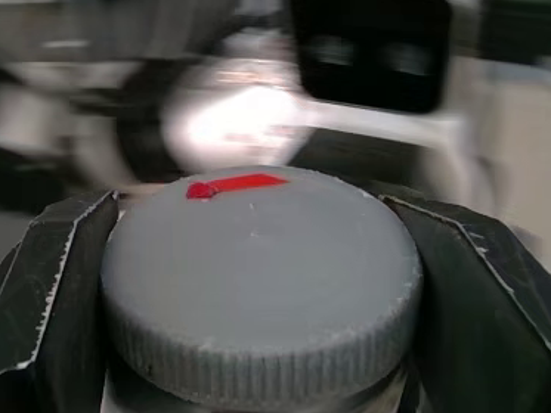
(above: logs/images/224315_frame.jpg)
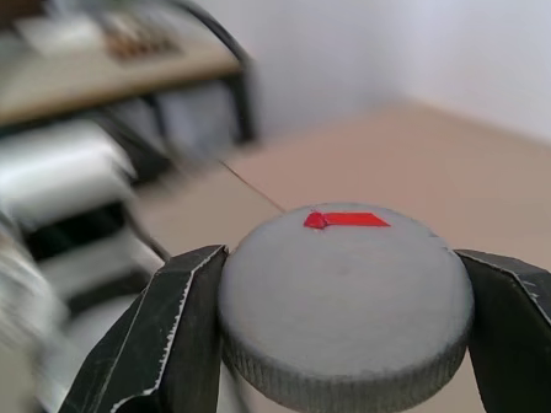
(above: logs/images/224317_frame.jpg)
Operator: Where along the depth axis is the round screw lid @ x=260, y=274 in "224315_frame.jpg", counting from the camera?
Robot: Approx. 8.2 cm.
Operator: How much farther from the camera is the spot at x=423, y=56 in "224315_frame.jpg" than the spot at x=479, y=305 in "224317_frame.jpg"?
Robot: 5.1 cm.
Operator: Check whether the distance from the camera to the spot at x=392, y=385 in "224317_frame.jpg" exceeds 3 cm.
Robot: Yes.
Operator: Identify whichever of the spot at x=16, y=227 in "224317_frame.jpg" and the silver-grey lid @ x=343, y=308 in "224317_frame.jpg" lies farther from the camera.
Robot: The spot at x=16, y=227 in "224317_frame.jpg".
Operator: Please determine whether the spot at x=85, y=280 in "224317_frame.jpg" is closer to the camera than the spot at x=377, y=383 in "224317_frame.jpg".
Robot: No.
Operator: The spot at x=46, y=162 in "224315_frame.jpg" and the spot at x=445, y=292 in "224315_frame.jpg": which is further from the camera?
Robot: The spot at x=46, y=162 in "224315_frame.jpg".
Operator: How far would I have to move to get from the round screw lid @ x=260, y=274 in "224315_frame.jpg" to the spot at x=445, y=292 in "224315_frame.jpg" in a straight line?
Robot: Approx. 2.4 cm.
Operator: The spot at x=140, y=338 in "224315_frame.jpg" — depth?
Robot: Approx. 7.3 cm.
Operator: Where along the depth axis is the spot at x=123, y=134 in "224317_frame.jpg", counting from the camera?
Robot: Approx. 19.0 cm.
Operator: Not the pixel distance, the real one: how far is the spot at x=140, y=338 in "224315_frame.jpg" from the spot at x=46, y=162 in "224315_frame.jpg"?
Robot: Approx. 22.4 cm.
